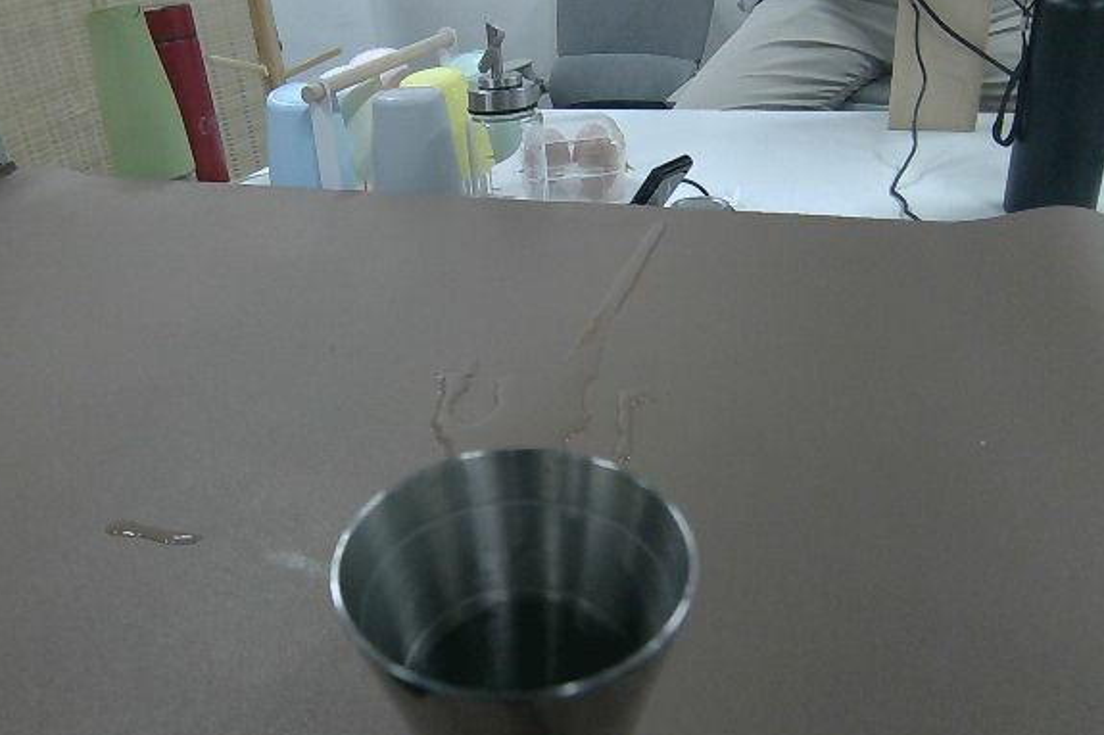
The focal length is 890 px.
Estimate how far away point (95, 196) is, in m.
0.708
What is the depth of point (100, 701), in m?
0.249
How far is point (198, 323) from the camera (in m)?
0.476
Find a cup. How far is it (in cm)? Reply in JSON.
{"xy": [515, 584], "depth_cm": 13.8}
